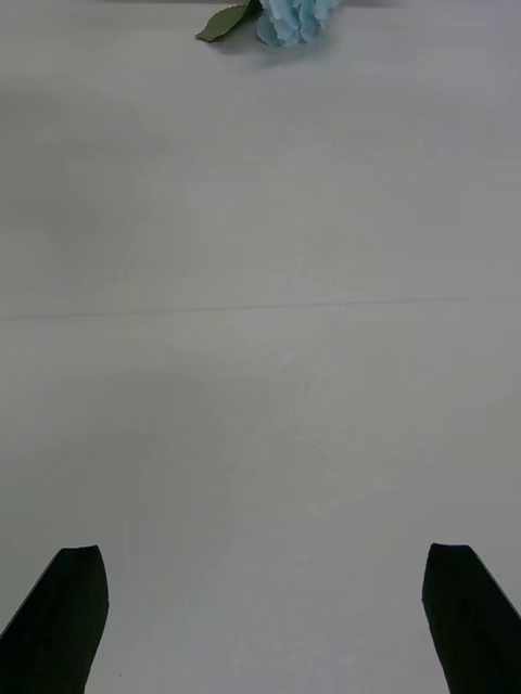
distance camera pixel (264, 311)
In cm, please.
39.0 cm
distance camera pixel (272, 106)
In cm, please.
47.8 cm
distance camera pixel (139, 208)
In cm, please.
42.3 cm
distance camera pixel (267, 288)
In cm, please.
39.8 cm
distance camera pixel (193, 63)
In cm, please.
49.7 cm
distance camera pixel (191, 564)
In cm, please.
31.6 cm
